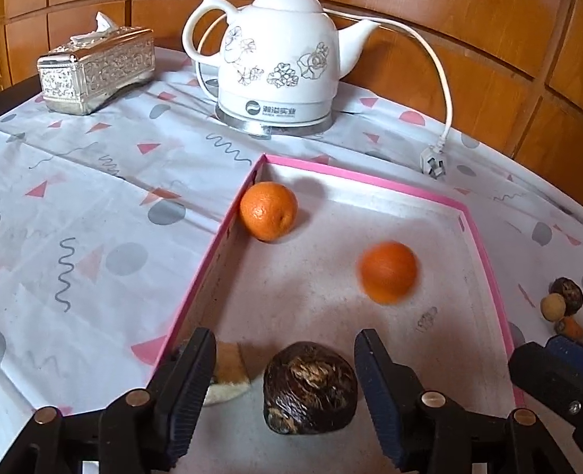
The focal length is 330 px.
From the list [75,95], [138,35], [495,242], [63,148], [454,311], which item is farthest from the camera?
[138,35]

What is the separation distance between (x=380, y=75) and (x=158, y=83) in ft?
1.132

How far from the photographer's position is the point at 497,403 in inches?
5.75

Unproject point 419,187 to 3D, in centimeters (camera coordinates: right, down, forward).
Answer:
(12.5, -4.9, 29.9)

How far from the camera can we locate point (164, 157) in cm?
29.8

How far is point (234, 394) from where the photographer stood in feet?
0.440

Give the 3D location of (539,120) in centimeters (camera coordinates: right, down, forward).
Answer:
(37.1, -17.7, 36.0)

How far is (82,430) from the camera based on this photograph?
0.193 feet

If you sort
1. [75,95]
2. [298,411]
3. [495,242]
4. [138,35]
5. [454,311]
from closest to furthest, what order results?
1. [298,411]
2. [454,311]
3. [495,242]
4. [75,95]
5. [138,35]

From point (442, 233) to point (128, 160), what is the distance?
304 mm

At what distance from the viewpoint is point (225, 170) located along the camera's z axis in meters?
0.287

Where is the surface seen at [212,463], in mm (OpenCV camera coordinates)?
(-35, 102, 118)

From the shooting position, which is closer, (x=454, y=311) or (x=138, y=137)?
(x=454, y=311)

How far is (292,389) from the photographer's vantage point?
0.129 meters

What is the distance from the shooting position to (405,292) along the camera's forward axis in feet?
0.617

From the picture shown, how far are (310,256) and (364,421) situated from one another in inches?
4.53

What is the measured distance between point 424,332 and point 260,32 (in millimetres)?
315

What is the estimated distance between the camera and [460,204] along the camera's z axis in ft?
0.848

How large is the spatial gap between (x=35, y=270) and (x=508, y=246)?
41.0 centimetres

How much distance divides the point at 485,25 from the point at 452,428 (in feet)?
1.580

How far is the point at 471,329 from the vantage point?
7.69 inches

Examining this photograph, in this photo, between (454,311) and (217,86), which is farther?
(217,86)

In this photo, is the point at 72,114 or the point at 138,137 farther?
the point at 72,114
